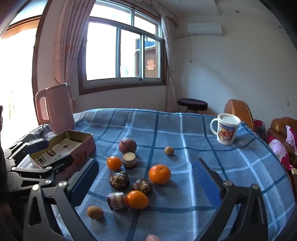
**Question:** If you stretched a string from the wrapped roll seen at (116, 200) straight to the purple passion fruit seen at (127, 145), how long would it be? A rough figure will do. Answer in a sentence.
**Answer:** That's roughly 16 cm.

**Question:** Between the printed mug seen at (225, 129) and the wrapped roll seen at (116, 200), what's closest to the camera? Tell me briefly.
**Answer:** Looks like the wrapped roll.

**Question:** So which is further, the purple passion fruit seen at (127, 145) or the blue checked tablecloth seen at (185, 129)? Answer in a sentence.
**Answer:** The blue checked tablecloth is more distant.

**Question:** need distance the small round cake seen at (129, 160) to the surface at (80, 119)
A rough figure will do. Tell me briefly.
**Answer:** Roughly 44 cm in a straight line.

